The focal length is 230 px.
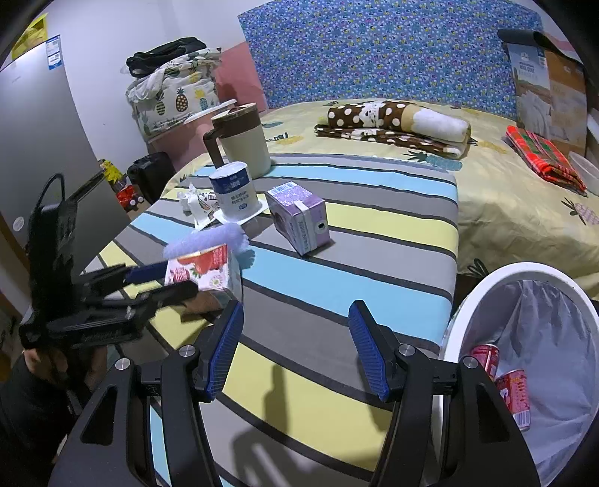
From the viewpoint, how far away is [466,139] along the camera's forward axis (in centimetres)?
46.7

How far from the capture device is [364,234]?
0.796 ft

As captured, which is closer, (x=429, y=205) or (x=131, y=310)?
(x=131, y=310)

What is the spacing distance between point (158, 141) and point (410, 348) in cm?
147.1

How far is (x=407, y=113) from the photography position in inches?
20.46

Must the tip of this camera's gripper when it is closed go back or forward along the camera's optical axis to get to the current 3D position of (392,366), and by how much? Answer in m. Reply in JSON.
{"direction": "back", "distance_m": 0.061}

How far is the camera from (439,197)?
0.258 meters

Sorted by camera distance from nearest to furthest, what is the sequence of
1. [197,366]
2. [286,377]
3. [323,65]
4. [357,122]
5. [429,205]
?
[197,366], [286,377], [429,205], [357,122], [323,65]

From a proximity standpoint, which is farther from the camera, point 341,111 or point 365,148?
point 341,111

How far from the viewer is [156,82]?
77.5 cm

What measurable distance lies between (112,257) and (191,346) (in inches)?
16.35

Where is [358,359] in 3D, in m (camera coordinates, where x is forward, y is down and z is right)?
(0.150, 0.080, 0.048)

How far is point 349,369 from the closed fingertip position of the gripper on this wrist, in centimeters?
6.6

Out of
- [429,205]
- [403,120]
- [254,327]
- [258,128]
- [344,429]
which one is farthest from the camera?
[403,120]

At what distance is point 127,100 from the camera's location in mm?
977

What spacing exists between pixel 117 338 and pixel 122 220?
91.4 centimetres

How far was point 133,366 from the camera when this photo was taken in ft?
0.198

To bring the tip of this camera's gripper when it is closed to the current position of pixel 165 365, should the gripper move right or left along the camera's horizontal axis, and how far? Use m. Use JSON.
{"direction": "left", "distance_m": 0.045}

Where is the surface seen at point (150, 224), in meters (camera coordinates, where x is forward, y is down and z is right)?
(0.399, -0.049, -0.285)

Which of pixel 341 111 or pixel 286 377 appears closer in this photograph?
pixel 286 377

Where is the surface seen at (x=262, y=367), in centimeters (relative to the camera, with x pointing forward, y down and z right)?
(16.2, 9.2, -2.3)

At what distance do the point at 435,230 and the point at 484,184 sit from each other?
13.16 inches

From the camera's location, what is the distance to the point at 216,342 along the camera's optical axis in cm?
8.0

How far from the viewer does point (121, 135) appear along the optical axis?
1.042m

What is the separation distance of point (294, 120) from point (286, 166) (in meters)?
0.745

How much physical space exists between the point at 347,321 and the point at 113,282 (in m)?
0.227

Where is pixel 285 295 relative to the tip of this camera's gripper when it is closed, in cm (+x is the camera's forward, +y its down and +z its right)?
(8.0, 0.6, -0.7)
